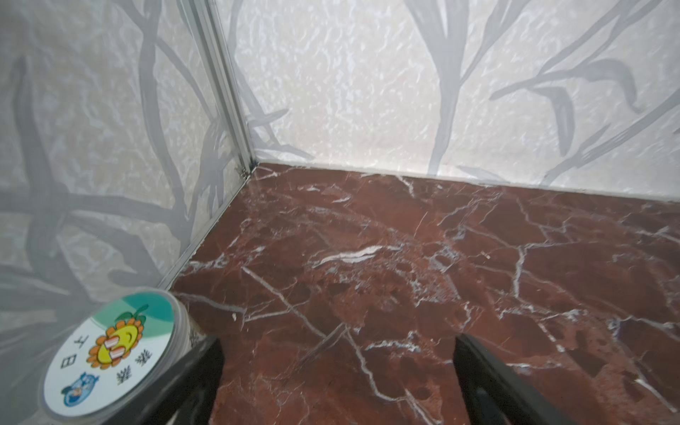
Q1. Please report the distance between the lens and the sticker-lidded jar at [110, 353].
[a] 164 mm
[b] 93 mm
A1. a

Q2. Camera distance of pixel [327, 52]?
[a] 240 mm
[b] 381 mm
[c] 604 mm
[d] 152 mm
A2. b

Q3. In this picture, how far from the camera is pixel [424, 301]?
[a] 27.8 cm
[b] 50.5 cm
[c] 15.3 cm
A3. a

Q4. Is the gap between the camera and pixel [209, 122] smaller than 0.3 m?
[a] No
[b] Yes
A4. a

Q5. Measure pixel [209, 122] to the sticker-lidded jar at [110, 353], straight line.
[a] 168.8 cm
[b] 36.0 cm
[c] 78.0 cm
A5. b

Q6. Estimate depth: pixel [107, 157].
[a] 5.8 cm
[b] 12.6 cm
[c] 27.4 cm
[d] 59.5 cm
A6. c

